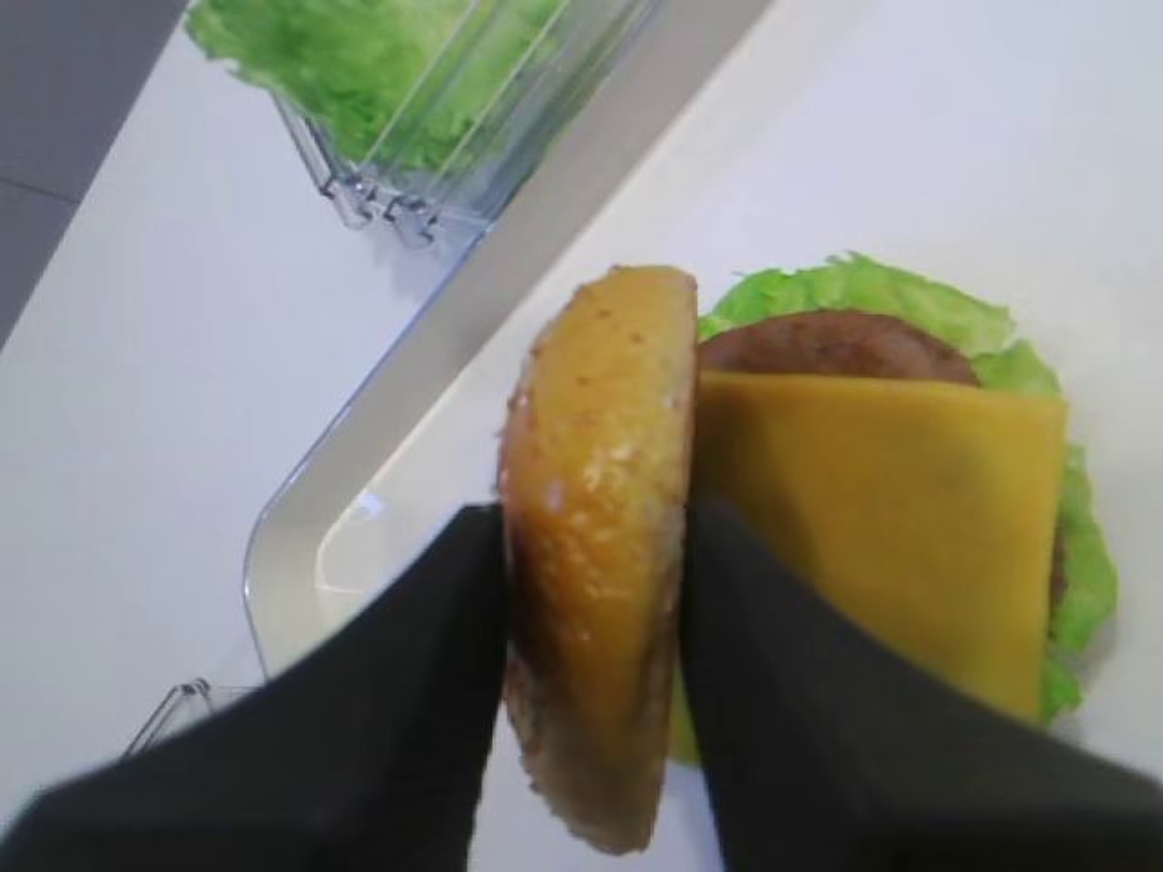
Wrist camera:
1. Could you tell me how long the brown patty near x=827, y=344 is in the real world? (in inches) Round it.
approximately 2 inches
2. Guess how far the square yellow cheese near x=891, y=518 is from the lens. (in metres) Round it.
approximately 0.16 metres
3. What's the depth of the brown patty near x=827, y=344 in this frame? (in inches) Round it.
approximately 7 inches
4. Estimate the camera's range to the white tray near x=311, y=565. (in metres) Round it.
approximately 0.35 metres
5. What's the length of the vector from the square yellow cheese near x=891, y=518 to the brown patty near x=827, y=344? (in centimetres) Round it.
approximately 4 centimetres
